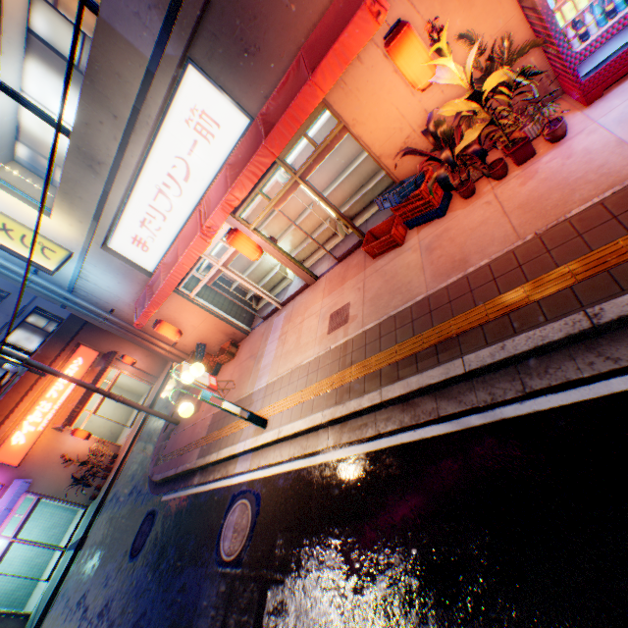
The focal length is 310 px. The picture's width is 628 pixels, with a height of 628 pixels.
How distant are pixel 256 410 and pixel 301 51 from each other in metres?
7.48

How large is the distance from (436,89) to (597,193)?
3316mm

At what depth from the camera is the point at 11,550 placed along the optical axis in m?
16.5

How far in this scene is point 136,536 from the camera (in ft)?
33.3

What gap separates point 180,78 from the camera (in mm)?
6230

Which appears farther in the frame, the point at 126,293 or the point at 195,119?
the point at 126,293

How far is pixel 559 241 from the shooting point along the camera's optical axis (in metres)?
3.99

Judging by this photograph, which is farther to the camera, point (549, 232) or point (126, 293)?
point (126, 293)

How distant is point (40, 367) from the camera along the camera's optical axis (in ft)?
34.3

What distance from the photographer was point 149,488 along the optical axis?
1176 cm

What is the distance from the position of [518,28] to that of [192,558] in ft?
38.4

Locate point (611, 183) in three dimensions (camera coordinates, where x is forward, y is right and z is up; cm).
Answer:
(388, 368, 162)

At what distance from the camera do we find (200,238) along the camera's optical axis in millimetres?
7520

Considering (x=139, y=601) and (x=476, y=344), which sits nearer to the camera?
(x=476, y=344)

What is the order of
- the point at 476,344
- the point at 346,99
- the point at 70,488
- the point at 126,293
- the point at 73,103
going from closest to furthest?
the point at 476,344, the point at 346,99, the point at 73,103, the point at 126,293, the point at 70,488

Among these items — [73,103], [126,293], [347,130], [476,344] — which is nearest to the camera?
[476,344]

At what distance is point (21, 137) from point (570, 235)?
41.0 feet

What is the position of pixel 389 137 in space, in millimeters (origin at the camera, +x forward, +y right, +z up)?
(6293, 1504, 3530)

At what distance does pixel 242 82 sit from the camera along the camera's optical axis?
6.18m

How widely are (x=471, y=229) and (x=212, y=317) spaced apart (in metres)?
8.76

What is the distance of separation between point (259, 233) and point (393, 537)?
7.34m

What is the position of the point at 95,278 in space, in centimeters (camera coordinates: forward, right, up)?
(1053, -732, 120)

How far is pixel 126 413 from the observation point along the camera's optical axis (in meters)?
22.8
